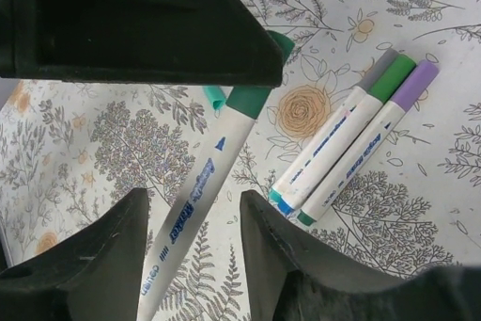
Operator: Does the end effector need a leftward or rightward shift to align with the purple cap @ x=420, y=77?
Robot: right
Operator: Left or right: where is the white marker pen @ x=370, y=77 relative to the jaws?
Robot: right
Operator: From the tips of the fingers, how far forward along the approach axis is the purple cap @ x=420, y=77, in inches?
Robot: 4.0 in
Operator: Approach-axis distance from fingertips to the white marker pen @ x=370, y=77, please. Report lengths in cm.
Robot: 11.7 cm
